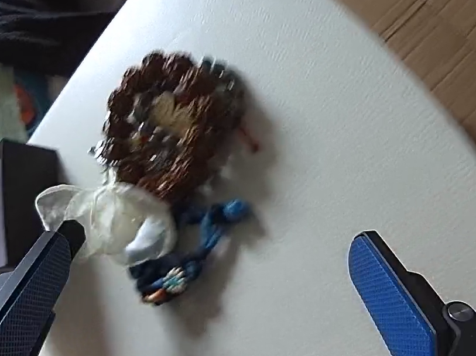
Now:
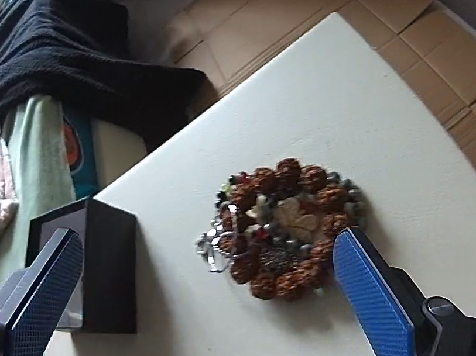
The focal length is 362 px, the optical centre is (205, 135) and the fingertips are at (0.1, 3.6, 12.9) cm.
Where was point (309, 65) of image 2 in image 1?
out of view
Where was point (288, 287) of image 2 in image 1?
[166, 187]
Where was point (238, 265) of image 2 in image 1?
[119, 172]
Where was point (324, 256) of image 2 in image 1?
[191, 145]
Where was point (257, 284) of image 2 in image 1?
[139, 189]
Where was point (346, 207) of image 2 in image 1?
[217, 90]
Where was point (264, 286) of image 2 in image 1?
[145, 190]
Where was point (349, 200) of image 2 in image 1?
[221, 83]
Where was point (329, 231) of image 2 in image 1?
[194, 117]
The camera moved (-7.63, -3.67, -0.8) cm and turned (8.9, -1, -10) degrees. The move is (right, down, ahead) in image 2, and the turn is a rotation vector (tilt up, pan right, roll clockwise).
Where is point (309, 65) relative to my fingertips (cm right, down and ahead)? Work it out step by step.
Match in image 1: out of view, so can't triangulate
Estimated depth ≈ 28.4 cm
Right of the camera ≈ 8.5 cm
Down from the camera ≈ -5.8 cm
Offset = (right, down, depth) - fingertips = (8.5, -5.8, 28.4) - (0.1, 3.6, 12.9) = (8.4, -9.4, 15.5) cm
Would closing now pinch that exact spot? no
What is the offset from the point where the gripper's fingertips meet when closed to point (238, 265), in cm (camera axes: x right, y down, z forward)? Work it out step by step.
Match in image 1: (119, 172)
Lens distortion: small
With the camera's turn undone = (119, 172) rotated by (-8.9, 1, 10) degrees = (113, 214)
Parallax in x = 113 - 238 = -125 px
Pixels from centre = 113 - 205 = -92 px
Depth = (focal length * move right - pixels from centre * move ahead) / parallax = (362 * (-7.63) - (-92) * (-0.8)) / (-125) = (-2762.06 - 73.6) / (-125) = -2835.66 / (-125) = 22.7 cm
Right of the camera ≈ 2.1 cm
Down from the camera ≈ 8.5 cm
Offset = (right, down, depth) - fingertips = (2.1, 8.5, 22.7) - (0.1, 3.6, 12.9) = (2.0, 4.9, 9.8) cm
Would closing now pinch that exact spot? no
